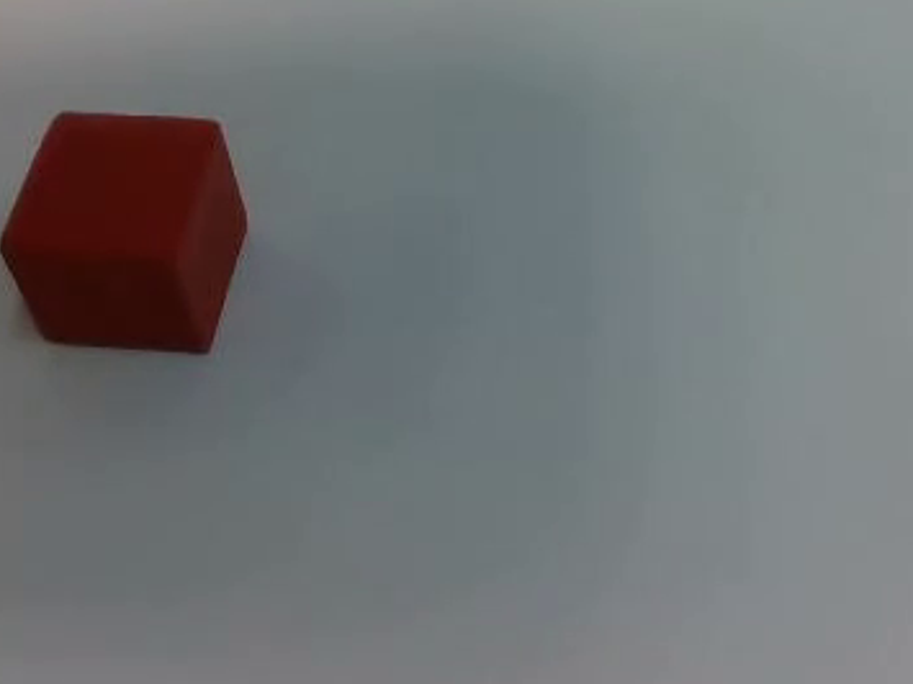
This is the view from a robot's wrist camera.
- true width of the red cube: 0.070 m
